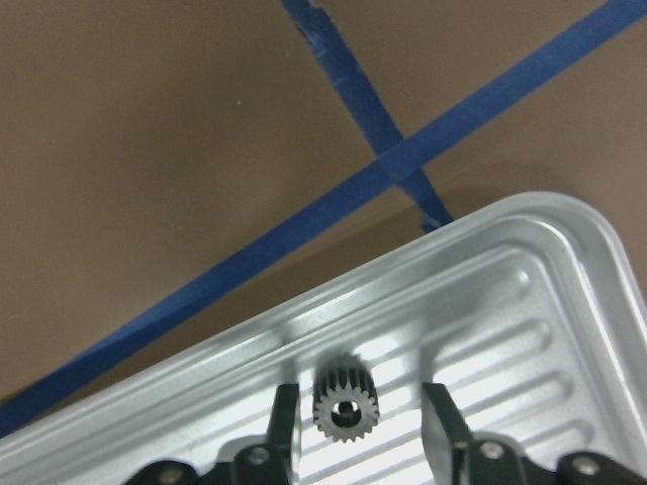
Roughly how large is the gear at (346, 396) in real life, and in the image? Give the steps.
Real size ≈ 2.6 cm
Edges: (346, 356), (346, 441)
Apparent size = 441 − 356 = 85 px
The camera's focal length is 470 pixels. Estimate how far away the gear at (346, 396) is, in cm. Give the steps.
Depth = focal length × real size ÷ apparent size = 470 × 2.6 ÷ 85 = 14.4 cm
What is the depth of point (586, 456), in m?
0.104
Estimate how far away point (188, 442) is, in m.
0.164
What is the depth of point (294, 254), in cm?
15.4
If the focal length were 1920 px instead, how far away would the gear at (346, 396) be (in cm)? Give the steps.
Depth = focal length × real size ÷ apparent size = 1920 × 2.6 ÷ 85 = 58.7 cm
